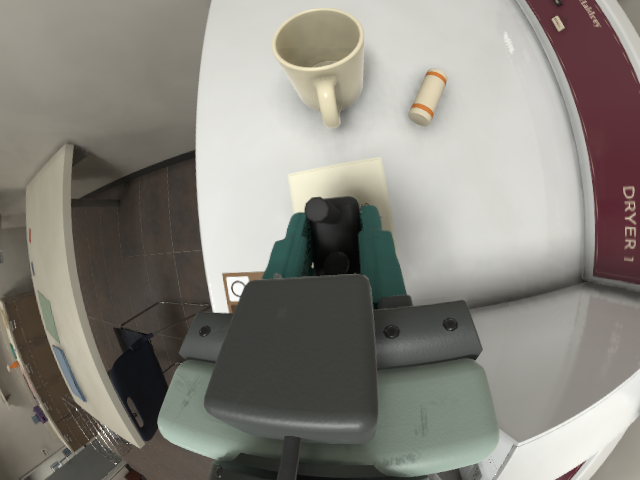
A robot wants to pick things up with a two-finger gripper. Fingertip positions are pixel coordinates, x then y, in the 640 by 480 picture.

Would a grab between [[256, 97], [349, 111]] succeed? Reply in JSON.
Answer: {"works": false, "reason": "off_balance"}

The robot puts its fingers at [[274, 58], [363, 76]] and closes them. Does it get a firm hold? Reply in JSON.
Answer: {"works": true}

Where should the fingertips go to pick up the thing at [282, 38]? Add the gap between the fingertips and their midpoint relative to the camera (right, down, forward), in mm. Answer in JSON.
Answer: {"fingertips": [[277, 71], [371, 56]], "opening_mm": 90, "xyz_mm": [3, -165, 186]}

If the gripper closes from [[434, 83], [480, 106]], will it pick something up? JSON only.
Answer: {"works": false, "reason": "finger_hits_object"}

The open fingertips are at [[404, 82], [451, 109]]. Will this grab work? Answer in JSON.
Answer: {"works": true}

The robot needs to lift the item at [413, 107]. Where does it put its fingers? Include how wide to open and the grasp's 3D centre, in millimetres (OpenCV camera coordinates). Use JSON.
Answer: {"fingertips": [[408, 89], [445, 108]], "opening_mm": 47, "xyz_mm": [122, -160, 228]}

